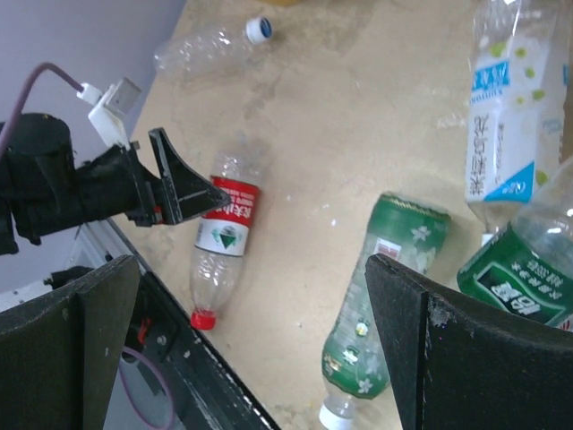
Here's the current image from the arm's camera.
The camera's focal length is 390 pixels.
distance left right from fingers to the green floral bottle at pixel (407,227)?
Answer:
right by 12.5 cm
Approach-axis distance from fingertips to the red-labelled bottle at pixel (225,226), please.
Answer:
20.4 cm
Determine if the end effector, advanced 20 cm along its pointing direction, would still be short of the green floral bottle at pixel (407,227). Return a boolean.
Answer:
false
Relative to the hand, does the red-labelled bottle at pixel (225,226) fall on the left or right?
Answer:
left
